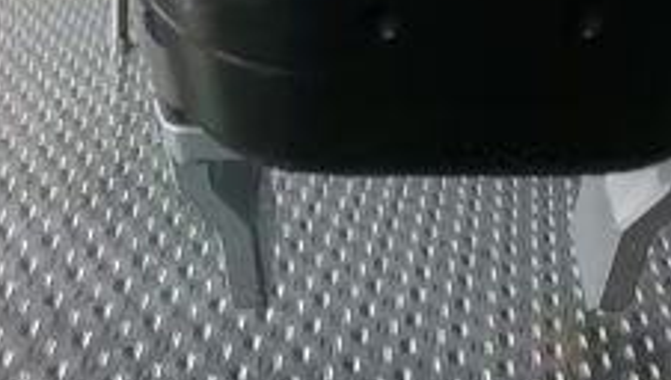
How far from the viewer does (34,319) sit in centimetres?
34.5

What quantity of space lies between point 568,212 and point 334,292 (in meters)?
0.17

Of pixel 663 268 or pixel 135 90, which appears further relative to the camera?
pixel 135 90

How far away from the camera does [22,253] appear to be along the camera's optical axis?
38.3cm

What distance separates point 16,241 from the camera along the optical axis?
1.277ft

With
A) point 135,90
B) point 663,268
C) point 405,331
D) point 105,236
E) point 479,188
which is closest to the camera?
point 405,331

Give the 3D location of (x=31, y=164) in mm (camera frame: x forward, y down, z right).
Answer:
(451, -12, -150)

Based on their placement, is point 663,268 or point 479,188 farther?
point 479,188

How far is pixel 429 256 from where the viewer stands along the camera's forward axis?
42.6 centimetres

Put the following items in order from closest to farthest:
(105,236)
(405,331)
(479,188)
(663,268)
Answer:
(405,331) < (105,236) < (663,268) < (479,188)

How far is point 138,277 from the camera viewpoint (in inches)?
14.94

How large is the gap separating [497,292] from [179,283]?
0.464 ft

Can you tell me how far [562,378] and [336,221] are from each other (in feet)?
0.46

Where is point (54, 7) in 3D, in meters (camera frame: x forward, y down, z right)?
(0.669, -0.131, -0.202)

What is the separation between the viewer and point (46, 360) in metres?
0.32

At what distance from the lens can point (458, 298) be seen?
397 mm

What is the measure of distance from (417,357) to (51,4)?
44.6 centimetres

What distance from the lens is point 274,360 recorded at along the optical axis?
0.34 meters

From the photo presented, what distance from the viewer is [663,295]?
423 mm

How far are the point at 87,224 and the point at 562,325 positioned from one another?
8.52 inches

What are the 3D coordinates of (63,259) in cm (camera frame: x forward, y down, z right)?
(38.4, 3.0, -11.4)

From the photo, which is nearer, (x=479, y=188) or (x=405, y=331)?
(x=405, y=331)

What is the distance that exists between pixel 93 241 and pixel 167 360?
89 mm
